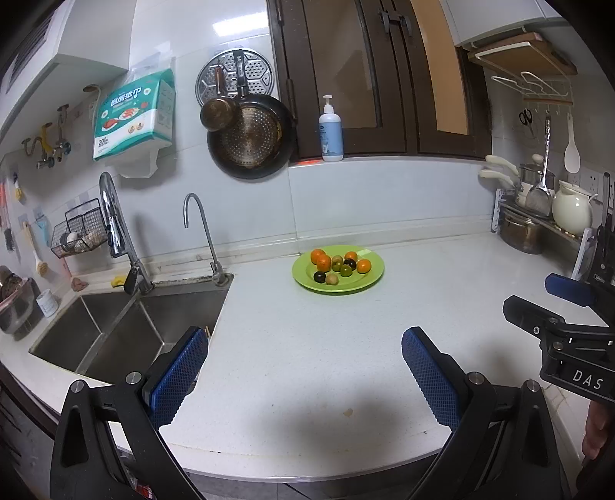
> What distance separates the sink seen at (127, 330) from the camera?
approx. 20.3 inches
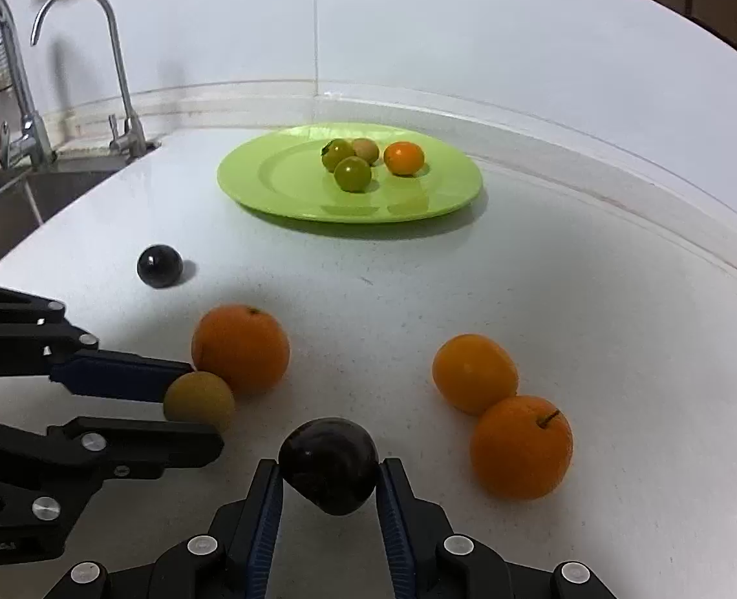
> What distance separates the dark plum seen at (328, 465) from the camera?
approx. 3.9 inches
